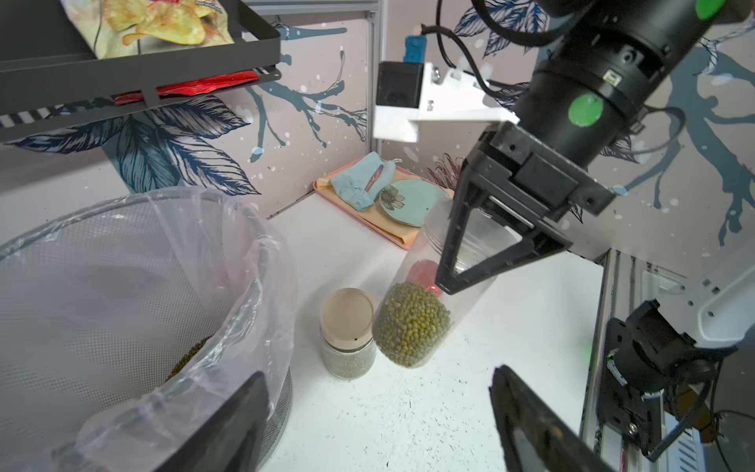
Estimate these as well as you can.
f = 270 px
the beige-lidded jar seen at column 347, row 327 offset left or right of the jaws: left 3.7 cm
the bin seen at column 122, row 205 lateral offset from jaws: left 26.3 cm
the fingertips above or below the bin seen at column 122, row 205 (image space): below
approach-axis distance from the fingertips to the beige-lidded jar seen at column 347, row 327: 19.8 cm
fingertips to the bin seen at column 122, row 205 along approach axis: 19.4 cm
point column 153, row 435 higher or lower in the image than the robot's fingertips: lower
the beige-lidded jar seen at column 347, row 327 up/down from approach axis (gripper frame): down 17.8 cm
